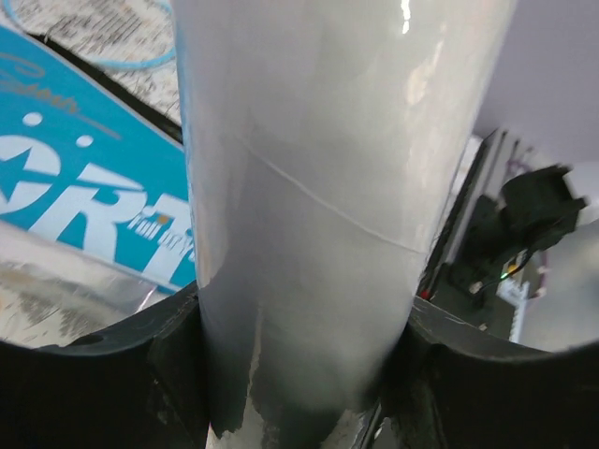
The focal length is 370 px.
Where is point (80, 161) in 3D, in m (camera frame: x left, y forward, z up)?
(0.249, 0.409, 0.075)

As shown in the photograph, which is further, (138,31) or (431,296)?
(138,31)

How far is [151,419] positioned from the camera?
2.81 inches

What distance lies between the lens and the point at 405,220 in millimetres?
66

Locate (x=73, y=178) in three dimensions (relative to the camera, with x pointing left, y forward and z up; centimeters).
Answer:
(24.9, 39.7, 5.5)

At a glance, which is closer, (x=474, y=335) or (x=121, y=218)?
(x=474, y=335)

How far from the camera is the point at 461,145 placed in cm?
6.7

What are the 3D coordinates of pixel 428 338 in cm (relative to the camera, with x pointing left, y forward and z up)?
(-2.8, 7.9, -2.4)

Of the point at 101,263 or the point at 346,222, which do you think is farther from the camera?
the point at 101,263

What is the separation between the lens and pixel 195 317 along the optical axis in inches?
3.88

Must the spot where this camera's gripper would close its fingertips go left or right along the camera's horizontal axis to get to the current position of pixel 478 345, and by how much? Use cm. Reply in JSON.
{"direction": "right", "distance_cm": 3.7}

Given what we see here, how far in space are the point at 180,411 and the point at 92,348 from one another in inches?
1.30

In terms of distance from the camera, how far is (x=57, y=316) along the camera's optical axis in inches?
13.31

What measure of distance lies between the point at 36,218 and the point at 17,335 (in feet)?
0.37

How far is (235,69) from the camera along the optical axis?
5.5 cm

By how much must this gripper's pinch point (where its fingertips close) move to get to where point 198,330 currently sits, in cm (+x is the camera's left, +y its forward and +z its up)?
(2.7, -4.8, -0.9)

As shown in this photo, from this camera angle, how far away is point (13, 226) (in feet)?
1.07

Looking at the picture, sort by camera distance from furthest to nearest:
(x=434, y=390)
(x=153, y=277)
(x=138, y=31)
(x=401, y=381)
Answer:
(x=138, y=31) → (x=153, y=277) → (x=401, y=381) → (x=434, y=390)

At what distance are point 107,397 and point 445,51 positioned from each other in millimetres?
73

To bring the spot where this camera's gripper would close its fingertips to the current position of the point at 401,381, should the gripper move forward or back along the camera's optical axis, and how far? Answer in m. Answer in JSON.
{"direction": "back", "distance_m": 0.053}

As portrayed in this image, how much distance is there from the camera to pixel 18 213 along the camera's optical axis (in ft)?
1.17

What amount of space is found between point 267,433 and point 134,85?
52.7 centimetres

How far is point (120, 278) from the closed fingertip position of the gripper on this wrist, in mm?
243

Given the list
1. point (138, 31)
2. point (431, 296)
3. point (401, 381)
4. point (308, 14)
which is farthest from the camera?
point (138, 31)

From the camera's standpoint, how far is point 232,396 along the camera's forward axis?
0.309 ft

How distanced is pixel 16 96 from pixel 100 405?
1.667 ft

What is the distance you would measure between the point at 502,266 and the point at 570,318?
0.13 m
